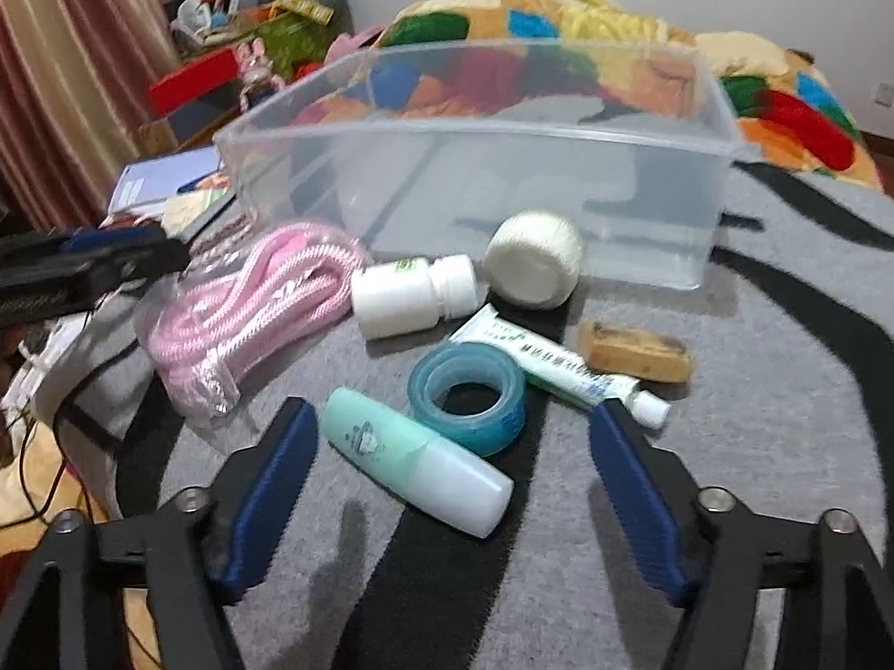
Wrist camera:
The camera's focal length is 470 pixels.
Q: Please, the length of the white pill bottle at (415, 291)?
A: I'd guess 5.3 cm.
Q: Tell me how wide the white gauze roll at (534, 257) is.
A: Something like 3.8 cm.
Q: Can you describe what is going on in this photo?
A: Several small items, including a pink rope in clear wrapping, a white bottle and a teal ring-shaped roll, lie on a grey cloth with black stripes. A clear plastic bin stands behind them, with colourful fabric further back. Dark gripper fingers with blue pads reach in at the bottom of the view.
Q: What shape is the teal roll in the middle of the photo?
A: It is a round ring with a hole in the middle.
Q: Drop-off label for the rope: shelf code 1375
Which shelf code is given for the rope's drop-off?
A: The shelf code for the rope is 1375.
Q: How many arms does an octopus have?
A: An octopus has eight arms.
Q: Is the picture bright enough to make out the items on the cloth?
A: Yes, the light is even and bright enough to see the items, though the image is a little soft.
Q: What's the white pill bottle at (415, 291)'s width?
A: Roughly 2.9 cm.
